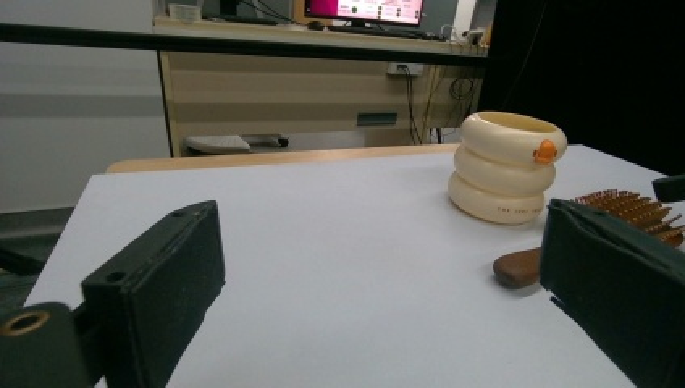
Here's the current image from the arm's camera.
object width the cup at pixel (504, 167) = 3.9 inches
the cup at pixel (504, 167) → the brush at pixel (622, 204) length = 4.5 inches
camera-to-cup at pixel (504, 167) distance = 13.4 inches
